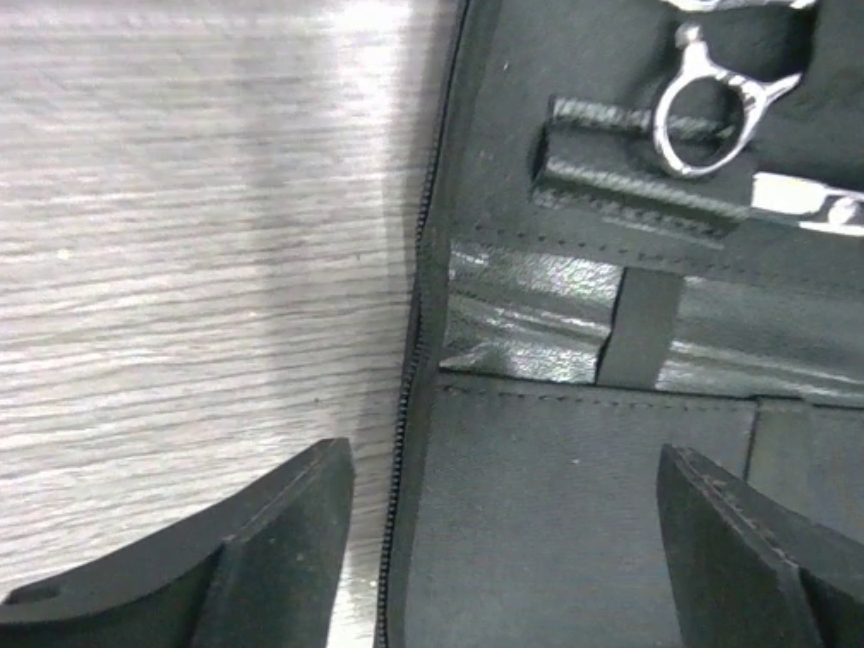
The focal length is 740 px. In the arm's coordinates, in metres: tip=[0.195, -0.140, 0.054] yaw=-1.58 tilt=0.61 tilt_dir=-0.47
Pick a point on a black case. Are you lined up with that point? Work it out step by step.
Black case: at (856, 393)
Going straight down, the gripper lands at: (456, 392)
Offset right in the image ≈ 0.121 m
Offset up in the image ≈ -0.014 m
Image right, in the arm's axes = (cos(yaw), sin(yaw)) = (cos(-1.58), sin(-1.58)) = (-0.009, -1.000)
Image up, in the arm's axes = (-sin(yaw), cos(yaw)) = (1.000, -0.009)
Move = offset right × image right + offset up × image up = 0.121 × (-0.009, -1.000) + (-0.014) × (1.000, -0.009) = (-0.015, -0.121) m
Goal = tip + move = (0.195, -0.140) + (-0.015, -0.121) = (0.180, -0.261) m
Distance to move = √((-0.015)² + (-0.121)²) = 0.122 m
Lined up (within 0.02 m)? 0.122 ≥ 0.02, so no
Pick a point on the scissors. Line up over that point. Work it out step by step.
Scissors: at (801, 201)
Going straight down, the gripper lands at: (456, 392)
Offset right in the image ≈ 0.090 m
Offset up in the image ≈ 0.044 m
Image right, in the arm's axes = (cos(yaw), sin(yaw)) = (cos(-1.58), sin(-1.58)) = (-0.009, -1.000)
Image up, in the arm's axes = (-sin(yaw), cos(yaw)) = (1.000, -0.009)
Move = offset right × image right + offset up × image up = 0.090 × (-0.009, -1.000) + 0.044 × (1.000, -0.009) = (0.043, -0.090) m
Goal = tip + move = (0.195, -0.140) + (0.043, -0.090) = (0.238, -0.230) m
Distance to move = √(0.043² + (-0.090)²) = 0.100 m
Lined up to begin with (within 0.02 m)? 0.100 ≥ 0.02, so no
